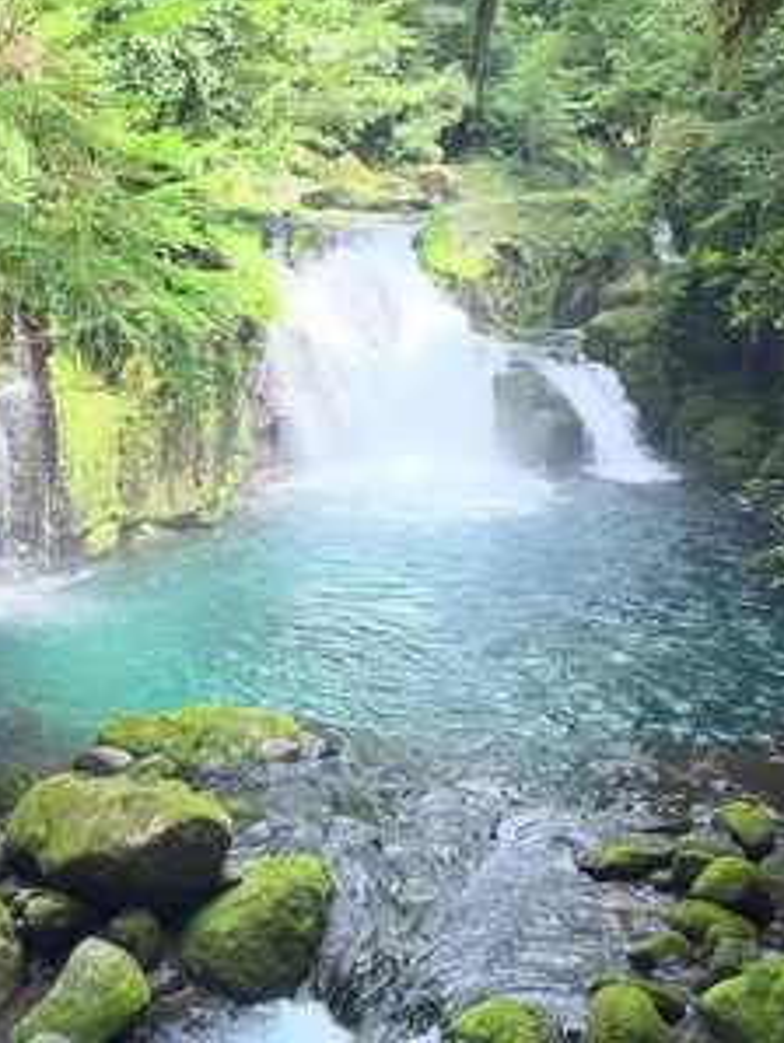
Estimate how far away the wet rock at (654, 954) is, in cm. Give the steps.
Edges: (628, 961), (688, 940)
Actual span ≈ 37.8 cm
Span in the image = √((688 − 628)² + (961 − 940)²) = 64 px
Focal length ≈ 1400 px
Distance from the camera = focal length × actual span / span in the image = 1400 × 37.8 / 64 = 826.9 cm
